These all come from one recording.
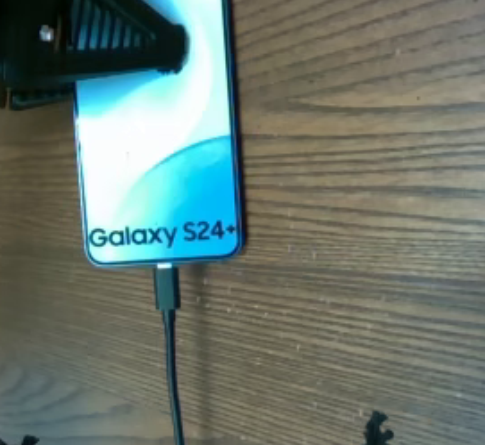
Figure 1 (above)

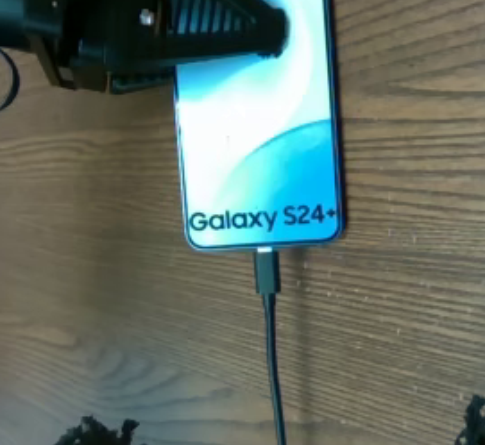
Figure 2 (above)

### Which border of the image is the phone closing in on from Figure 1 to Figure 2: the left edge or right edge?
right edge

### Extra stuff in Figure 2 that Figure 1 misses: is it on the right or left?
left

